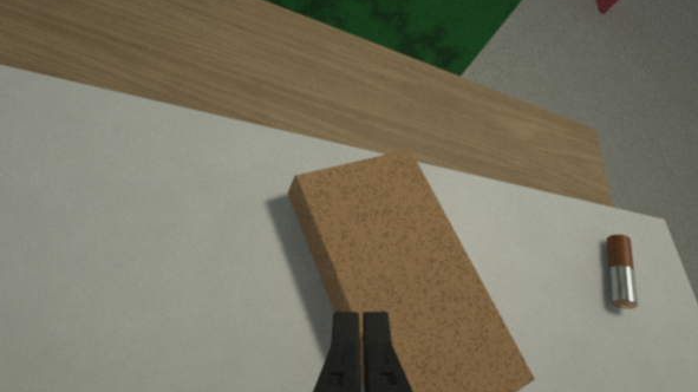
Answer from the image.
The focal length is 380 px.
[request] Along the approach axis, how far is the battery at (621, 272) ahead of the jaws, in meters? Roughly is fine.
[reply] 0.13
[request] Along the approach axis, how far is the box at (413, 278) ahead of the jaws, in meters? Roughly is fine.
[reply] 0.07
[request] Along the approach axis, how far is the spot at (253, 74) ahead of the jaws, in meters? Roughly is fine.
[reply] 0.17
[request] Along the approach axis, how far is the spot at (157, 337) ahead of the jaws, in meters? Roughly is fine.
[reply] 0.04
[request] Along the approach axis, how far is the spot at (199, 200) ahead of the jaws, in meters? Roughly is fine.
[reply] 0.09
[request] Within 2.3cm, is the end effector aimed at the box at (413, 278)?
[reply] no
